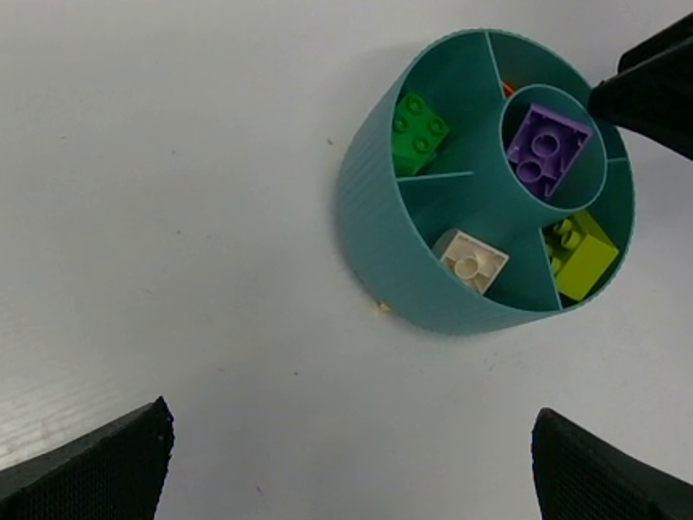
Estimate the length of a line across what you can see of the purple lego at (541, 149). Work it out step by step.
True size ≈ 3.2 cm
Edge pixels: (515, 134), (570, 167)
Size in the image = √((570 − 515)² + (167 − 134)²) = 64 px
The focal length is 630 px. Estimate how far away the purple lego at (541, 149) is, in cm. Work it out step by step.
Depth = focal length × true size / size in the image = 630 × 3.2 / 64 = 31.5 cm
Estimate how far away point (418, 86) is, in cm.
34.4
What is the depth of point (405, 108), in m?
0.34
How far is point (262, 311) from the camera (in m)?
0.34
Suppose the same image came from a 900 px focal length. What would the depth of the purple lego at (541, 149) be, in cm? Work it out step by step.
Depth = focal length × true size / size in the image = 900 × 3.2 / 64 = 45.0 cm
